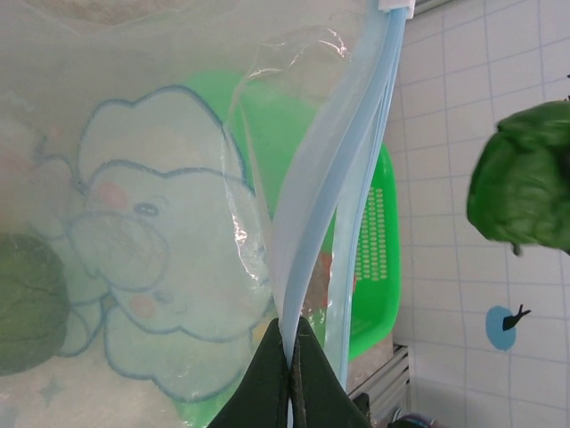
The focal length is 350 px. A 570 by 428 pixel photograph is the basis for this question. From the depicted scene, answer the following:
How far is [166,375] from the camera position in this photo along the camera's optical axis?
0.989ft

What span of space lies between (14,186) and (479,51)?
2.578ft

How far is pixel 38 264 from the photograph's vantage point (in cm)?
24.2

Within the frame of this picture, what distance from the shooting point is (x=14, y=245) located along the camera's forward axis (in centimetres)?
23.2

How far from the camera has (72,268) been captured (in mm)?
260

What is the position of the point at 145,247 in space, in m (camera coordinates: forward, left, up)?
(0.291, 0.116, -0.026)

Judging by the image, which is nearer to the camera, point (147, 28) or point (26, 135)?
point (26, 135)

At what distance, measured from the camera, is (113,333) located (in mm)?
276

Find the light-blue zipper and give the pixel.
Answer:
(332, 178)

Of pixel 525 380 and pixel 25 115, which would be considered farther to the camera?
pixel 525 380

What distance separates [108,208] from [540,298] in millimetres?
711

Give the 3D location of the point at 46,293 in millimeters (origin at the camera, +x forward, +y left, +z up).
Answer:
(243, 167, -55)

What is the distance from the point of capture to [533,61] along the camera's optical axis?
0.629 metres

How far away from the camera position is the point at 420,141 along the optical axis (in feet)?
2.467

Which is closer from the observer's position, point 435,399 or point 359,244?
point 359,244

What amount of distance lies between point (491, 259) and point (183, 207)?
61.4cm

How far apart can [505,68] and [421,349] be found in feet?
1.941

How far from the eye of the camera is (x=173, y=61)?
334 millimetres
